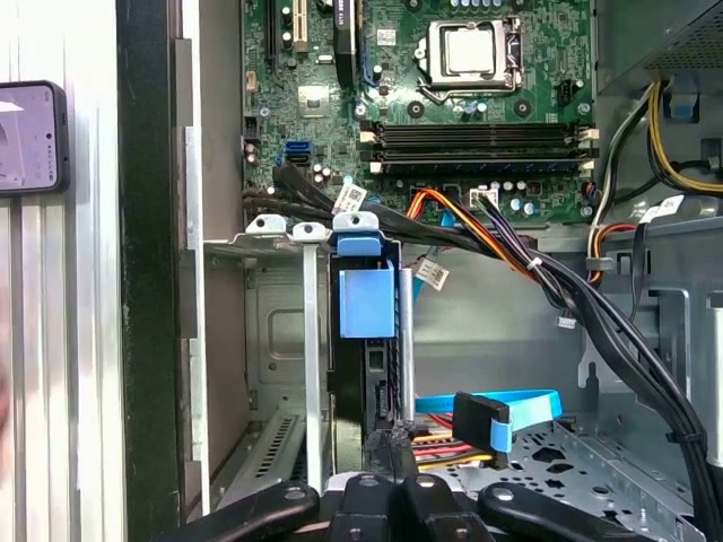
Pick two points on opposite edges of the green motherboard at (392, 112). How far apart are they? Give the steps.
True size ~ 24.3 cm
Edges: (244, 112), (592, 112)
Apparent size = 592 - 244 = 348 px
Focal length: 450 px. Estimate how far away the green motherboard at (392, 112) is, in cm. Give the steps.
Distance from the camera = focal length * true size / apparent size = 450 * 24.3 / 348 = 31.4 cm
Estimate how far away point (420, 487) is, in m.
0.111
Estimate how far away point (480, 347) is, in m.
0.330
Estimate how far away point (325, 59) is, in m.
0.306
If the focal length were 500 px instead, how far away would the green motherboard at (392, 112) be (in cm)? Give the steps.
Distance from the camera = focal length * true size / apparent size = 500 * 24.3 / 348 = 34.9 cm
